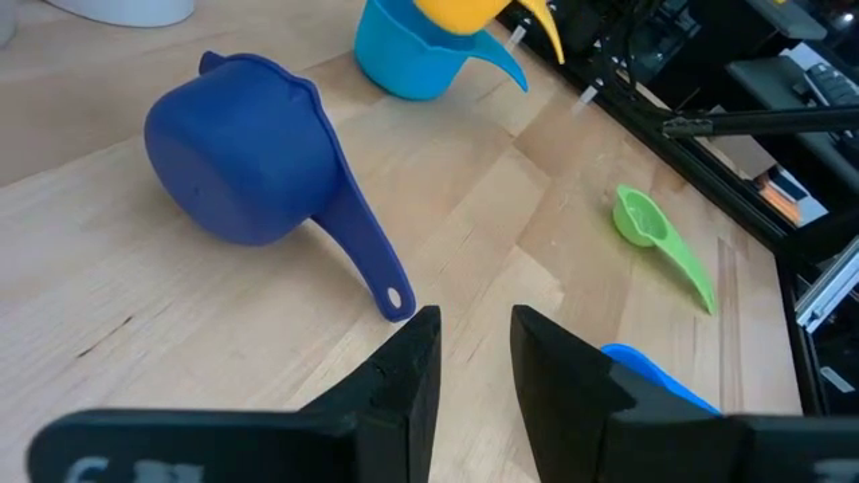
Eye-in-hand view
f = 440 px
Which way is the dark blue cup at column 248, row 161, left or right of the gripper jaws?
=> Left.
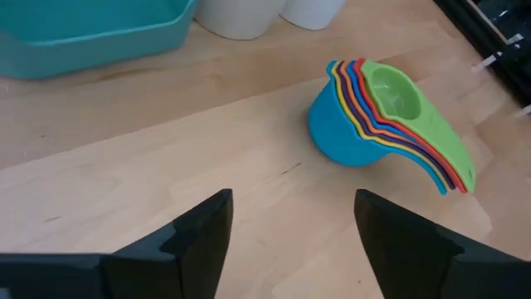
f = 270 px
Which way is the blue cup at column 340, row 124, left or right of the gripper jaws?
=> Right.
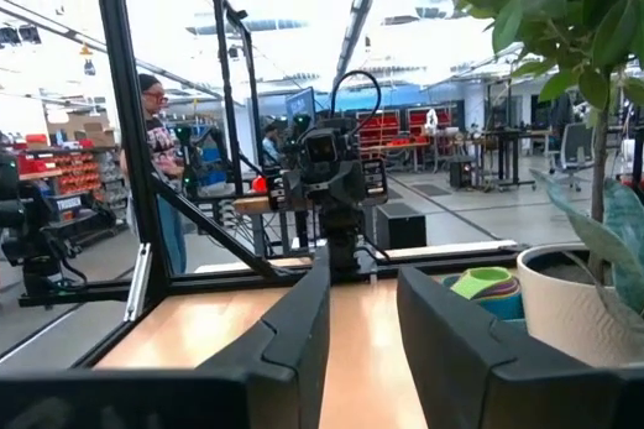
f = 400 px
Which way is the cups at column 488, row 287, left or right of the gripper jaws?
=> Right.
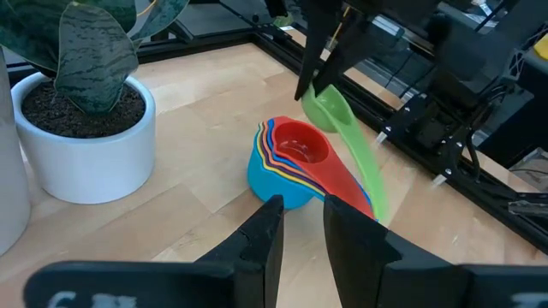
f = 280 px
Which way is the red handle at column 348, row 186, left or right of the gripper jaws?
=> Right.
